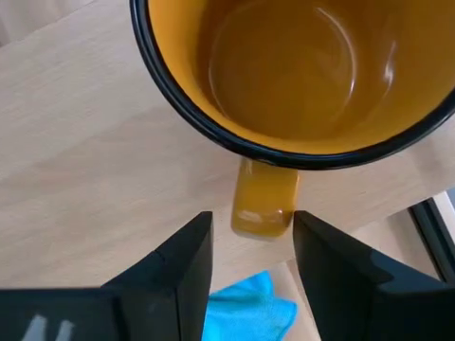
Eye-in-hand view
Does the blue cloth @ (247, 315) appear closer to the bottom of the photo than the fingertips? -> yes
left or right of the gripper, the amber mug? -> right
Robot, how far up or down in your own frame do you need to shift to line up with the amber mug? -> 1.7 inches up
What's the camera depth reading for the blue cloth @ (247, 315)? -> 11.8 inches
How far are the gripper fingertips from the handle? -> 0.6 inches
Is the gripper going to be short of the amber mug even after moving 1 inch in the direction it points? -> yes
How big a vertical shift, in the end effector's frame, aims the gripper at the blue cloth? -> 7.1 inches down
